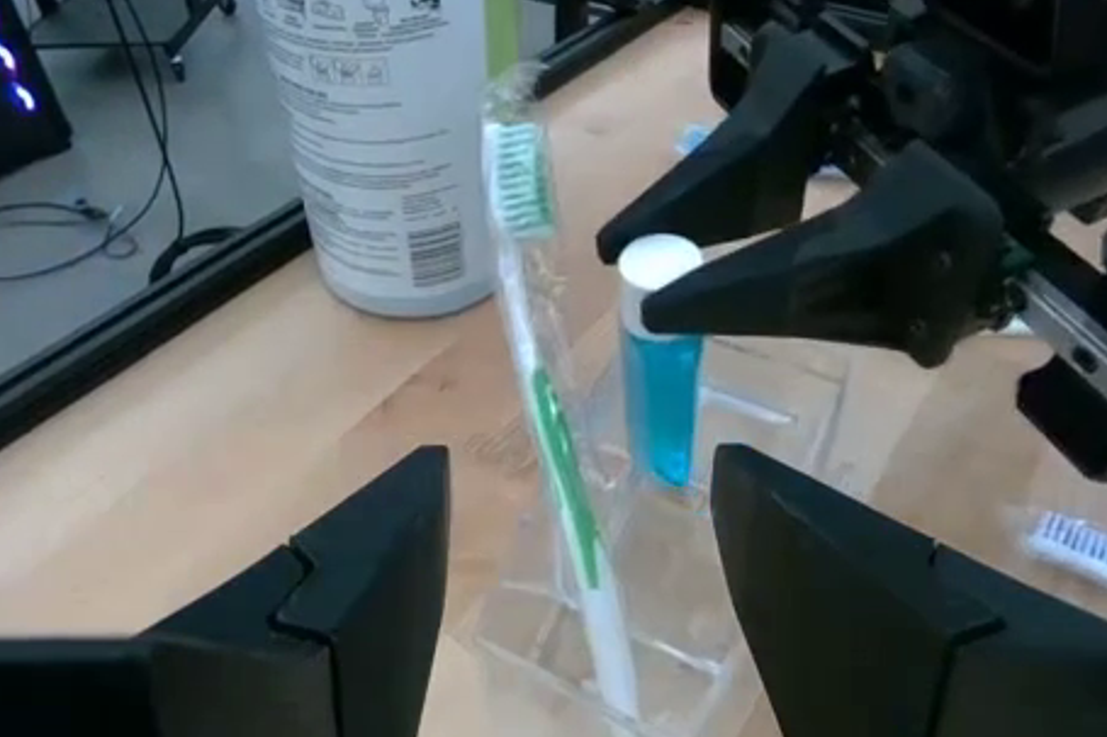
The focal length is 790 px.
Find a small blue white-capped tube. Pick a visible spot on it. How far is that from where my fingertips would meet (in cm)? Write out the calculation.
Where the fingertips would meet: at (578, 471), depth ≈ 11.0 cm
Small blue white-capped tube: at (662, 358), depth ≈ 21.0 cm
Forward = object depth - fingertip depth = 21.0 - 11.0 = 10.0 cm
Right of the fingertips ≈ 3.2 cm
Down from the fingertips ≈ -1.2 cm
Total distance = √(forward² + right² + down²) = √(10.0² + 3.2² + (-1.2)²) = 10.6 cm
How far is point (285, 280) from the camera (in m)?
0.41
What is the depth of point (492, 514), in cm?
30.3
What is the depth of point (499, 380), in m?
0.35
